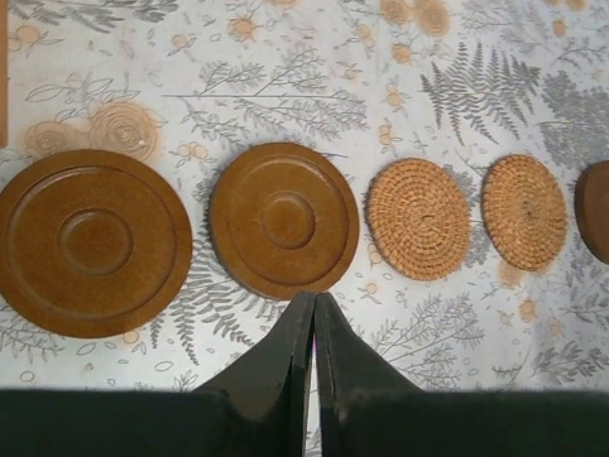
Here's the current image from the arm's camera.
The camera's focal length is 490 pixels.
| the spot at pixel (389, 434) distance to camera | 3 cm |
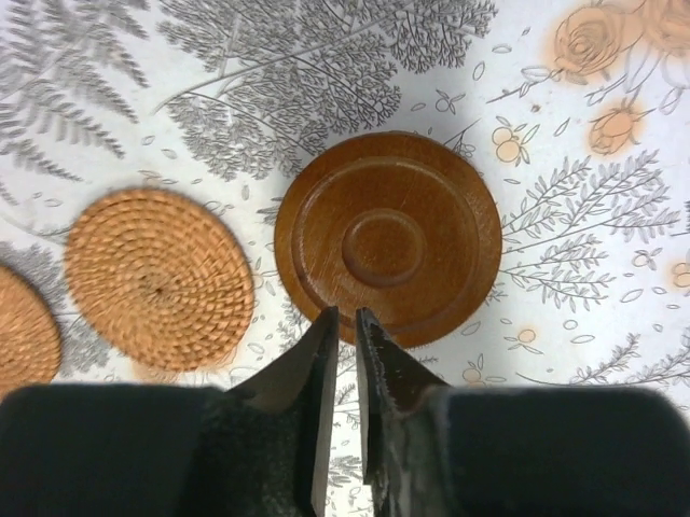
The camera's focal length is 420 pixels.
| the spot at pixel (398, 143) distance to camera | 19 cm |
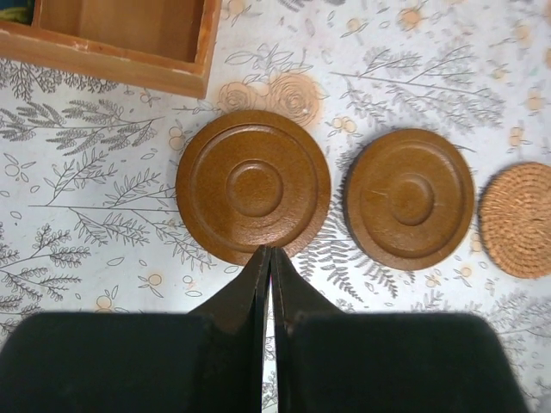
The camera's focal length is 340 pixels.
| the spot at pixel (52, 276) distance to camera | 22 cm |
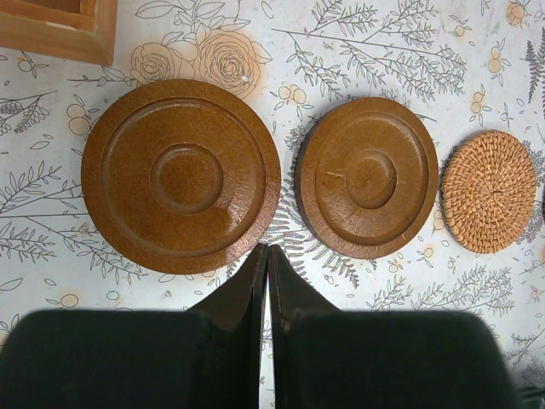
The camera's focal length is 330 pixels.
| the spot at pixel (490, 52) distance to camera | 25 cm |
